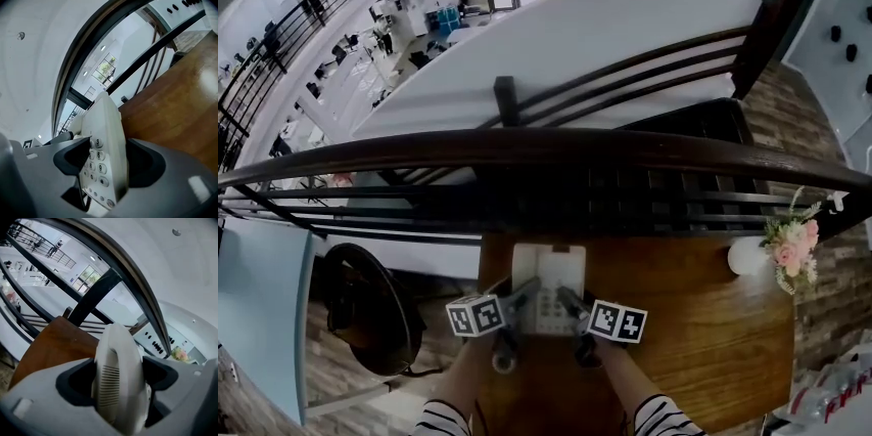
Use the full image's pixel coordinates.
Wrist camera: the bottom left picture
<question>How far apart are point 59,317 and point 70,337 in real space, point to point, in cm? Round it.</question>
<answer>9 cm</answer>
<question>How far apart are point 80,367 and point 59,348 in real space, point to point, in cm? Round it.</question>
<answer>12 cm</answer>
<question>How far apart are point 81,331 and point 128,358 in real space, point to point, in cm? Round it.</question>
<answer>22 cm</answer>
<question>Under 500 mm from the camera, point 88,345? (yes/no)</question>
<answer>yes</answer>
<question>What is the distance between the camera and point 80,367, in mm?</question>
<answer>70 mm</answer>
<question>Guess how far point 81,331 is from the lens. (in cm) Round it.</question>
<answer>25 cm</answer>
